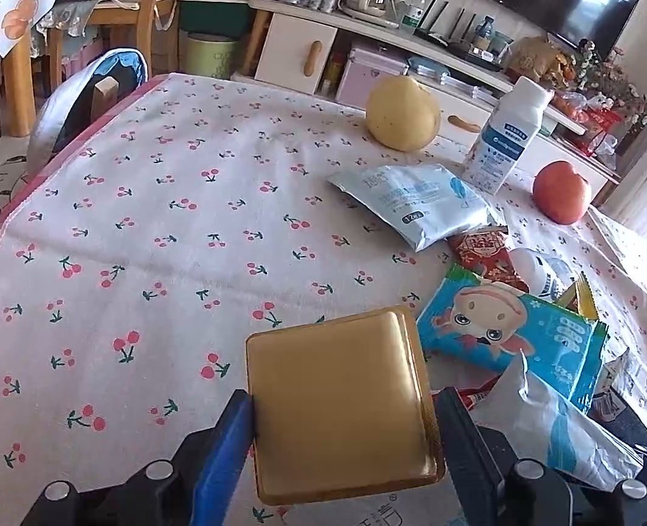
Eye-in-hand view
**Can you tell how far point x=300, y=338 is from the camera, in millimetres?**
Approx. 126 millimetres

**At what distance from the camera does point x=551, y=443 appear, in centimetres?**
Approx. 11.7 centimetres

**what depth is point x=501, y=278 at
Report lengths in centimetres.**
Approx. 23.9 centimetres

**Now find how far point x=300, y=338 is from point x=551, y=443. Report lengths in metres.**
Approx. 0.109 metres

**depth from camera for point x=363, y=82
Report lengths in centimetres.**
Approx. 126.0 centimetres

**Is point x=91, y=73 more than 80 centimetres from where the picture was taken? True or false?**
False

